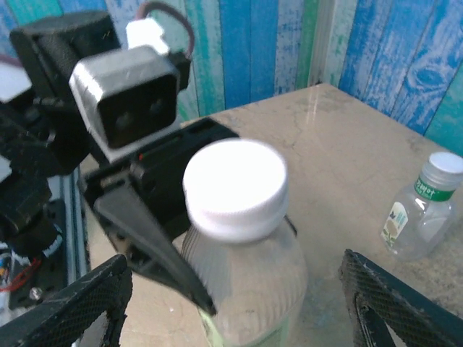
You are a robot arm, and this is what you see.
Query: which vertical way in the frame should the gripper move to stay clear of the white cap at (235, 178)?
A) down
B) up
Result: A
Query: Which horizontal direction in the frame leads the label to the white cap at (235, 178)?
A) right
B) left
Result: B
Query: Which way, closer to the camera or farther from it, must the white cap at (235, 178) be carried to arrive at the label?
A) farther
B) closer
Result: A
